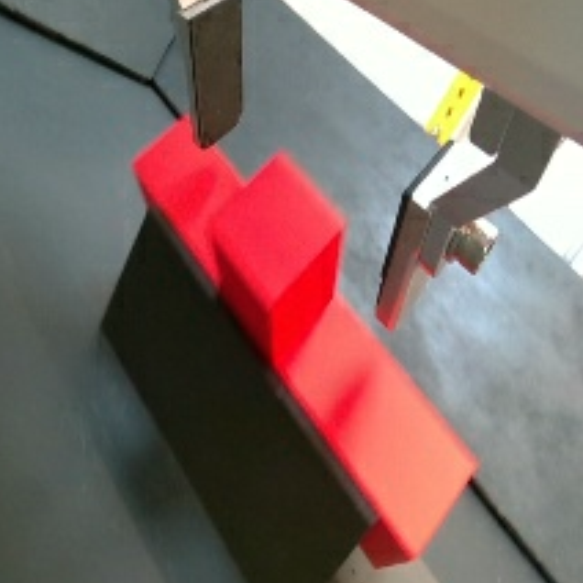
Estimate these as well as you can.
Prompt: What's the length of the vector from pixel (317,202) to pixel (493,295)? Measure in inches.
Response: 12.5 in.

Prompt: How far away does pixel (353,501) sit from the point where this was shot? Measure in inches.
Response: 5.2 in.

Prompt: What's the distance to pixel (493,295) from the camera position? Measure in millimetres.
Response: 396 mm.

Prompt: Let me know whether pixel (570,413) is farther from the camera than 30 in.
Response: No.

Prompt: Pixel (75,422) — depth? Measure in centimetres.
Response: 14.6 cm.

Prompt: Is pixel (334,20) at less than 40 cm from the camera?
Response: No.

